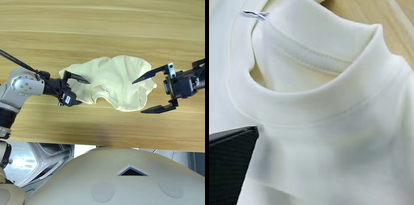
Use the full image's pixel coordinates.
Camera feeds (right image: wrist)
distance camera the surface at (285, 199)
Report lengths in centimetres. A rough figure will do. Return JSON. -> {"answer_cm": 11}
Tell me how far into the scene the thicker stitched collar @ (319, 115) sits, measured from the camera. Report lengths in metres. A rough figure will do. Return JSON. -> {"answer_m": 0.10}
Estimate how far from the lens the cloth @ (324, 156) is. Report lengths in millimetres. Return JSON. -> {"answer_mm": 97}
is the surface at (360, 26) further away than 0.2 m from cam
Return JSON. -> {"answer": false}
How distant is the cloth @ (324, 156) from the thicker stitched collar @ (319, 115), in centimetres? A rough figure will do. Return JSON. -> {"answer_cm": 2}
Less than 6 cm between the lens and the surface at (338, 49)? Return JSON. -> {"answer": false}
